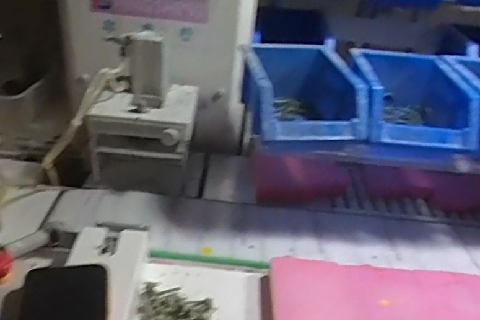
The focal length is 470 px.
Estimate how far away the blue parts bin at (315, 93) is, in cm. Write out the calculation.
Endpoints: (243, 96), (368, 96)
Real span ≈ 15.7 cm
Span in the image = 368 - 243 = 125 px
Distance = focal length · real span / span in the image = 470 · 15.7 / 125 = 59.0 cm
